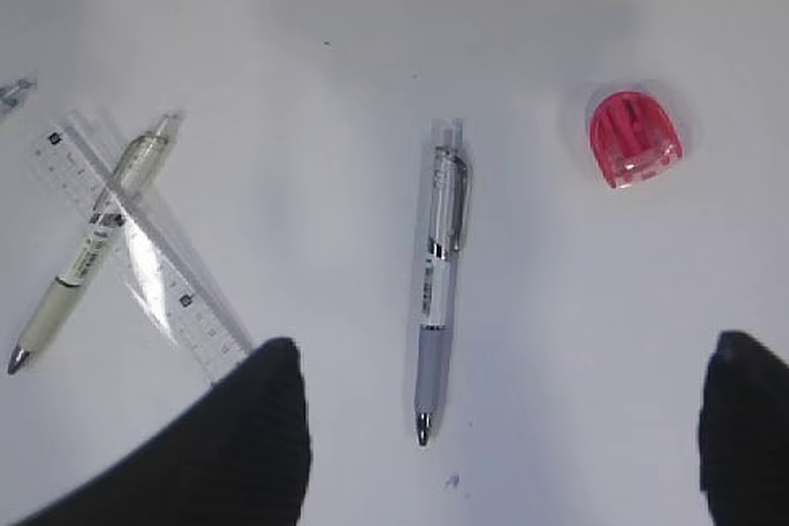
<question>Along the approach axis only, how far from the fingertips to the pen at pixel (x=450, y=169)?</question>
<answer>0.241 meters</answer>
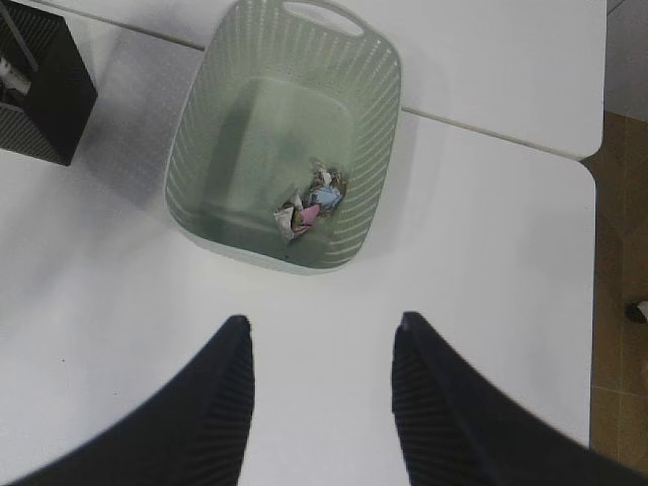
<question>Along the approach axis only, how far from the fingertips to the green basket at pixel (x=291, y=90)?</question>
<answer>0.390 meters</answer>
